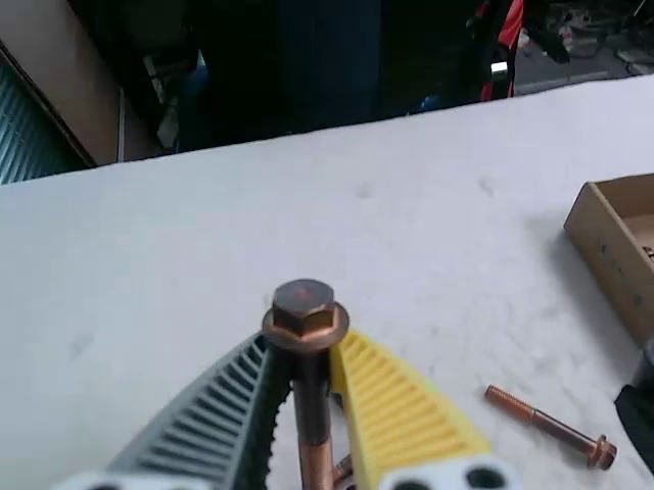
**Point (370,424) is how far from the camera?
1. 16.5 cm
2. 4.4 cm
3. 8.6 cm
4. 31.9 cm**
3

**Point (637,218) is how far from the camera?
1. 79.3 cm
2. 55.3 cm
3. 38.5 cm
4. 26.8 cm**
3

**Point (642,421) is how far from the camera?
1. 28.4 cm
2. 59.7 cm
3. 6.4 cm
4. 13.5 cm**
4

